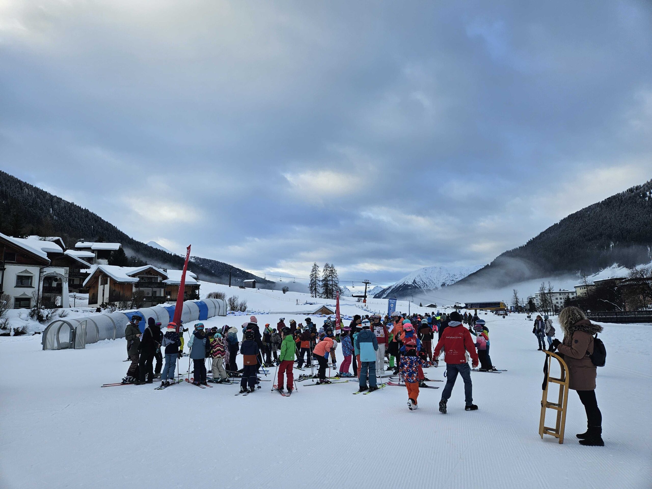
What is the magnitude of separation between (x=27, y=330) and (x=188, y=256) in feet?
66.3

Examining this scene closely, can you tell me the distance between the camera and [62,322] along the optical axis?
1944cm

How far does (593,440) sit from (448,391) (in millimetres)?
2284

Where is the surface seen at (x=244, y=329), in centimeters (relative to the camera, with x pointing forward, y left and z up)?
(942, 211, -221)

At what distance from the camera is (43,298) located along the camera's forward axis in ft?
123

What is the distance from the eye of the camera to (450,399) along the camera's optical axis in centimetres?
795

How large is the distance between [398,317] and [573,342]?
31.5 ft

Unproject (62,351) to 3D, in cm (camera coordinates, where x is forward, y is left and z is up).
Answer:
(1806, 1309, -533)

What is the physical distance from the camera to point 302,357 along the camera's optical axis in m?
15.1

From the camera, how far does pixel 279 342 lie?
15.3 meters

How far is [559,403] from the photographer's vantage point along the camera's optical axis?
5.05m

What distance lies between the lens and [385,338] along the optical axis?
12.3 m

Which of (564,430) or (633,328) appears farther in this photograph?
(633,328)

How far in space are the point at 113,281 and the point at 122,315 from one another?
29.8 m

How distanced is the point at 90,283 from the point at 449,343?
58400 mm

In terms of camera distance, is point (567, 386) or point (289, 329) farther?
point (289, 329)

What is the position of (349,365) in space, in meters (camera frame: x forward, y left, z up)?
(11.81, -0.76, -3.91)

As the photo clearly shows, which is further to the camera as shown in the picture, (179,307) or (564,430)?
(179,307)

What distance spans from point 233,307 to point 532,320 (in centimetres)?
4197

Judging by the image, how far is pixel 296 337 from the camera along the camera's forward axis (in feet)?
48.5

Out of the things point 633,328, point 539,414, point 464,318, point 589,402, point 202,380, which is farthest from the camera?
point 464,318

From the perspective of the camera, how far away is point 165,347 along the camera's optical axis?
9914 mm

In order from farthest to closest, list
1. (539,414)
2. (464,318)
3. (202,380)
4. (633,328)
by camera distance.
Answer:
(464,318), (633,328), (202,380), (539,414)
